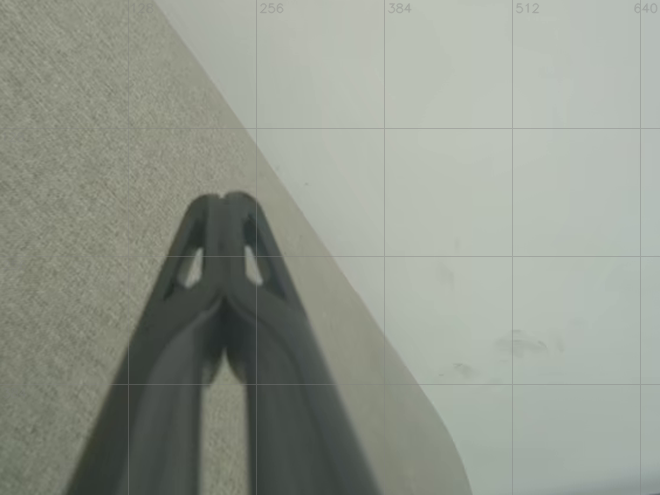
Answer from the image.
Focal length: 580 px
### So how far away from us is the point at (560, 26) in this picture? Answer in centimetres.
60.9

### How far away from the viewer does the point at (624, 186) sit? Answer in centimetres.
74.8

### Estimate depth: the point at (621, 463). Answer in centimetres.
114.9

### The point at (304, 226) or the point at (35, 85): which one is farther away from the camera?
point at (304, 226)

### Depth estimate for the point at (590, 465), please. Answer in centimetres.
115.3

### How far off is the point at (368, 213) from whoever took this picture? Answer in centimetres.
76.8

